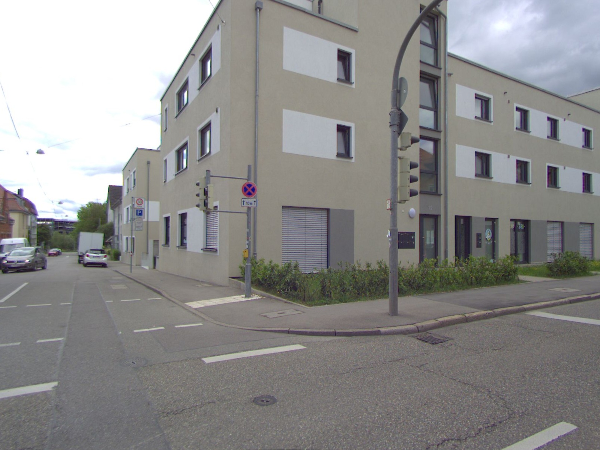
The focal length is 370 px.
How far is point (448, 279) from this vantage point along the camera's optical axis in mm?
10726

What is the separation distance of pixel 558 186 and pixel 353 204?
16565 mm

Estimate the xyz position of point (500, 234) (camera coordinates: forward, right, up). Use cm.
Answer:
(2008, 1069, -48)

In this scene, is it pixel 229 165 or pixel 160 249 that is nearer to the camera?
pixel 229 165

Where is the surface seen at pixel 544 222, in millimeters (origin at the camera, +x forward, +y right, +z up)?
(22787, 14783, 158)

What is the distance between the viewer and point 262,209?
1267 cm

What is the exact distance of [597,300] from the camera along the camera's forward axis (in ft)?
29.8

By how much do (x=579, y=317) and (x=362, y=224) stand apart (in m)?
8.51

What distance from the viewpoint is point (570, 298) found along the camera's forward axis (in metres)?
9.51

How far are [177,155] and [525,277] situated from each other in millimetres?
16047

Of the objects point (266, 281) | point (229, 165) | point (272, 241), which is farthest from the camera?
point (272, 241)

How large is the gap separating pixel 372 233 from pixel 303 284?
7245mm

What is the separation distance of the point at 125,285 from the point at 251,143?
664 cm

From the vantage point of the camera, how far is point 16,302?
8968mm

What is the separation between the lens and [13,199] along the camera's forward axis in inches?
2278

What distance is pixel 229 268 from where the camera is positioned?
39.4 ft

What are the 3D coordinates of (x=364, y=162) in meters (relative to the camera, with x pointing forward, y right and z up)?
(15.15, 2.60, 2.44)

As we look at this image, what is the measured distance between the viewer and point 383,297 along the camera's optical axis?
8606 millimetres

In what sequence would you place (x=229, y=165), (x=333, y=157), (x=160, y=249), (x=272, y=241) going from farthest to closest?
1. (x=160, y=249)
2. (x=333, y=157)
3. (x=272, y=241)
4. (x=229, y=165)

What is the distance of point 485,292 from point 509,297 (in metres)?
0.61

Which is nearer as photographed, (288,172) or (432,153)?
(288,172)

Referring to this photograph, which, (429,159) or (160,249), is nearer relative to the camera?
(429,159)

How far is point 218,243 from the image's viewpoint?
41.9 feet
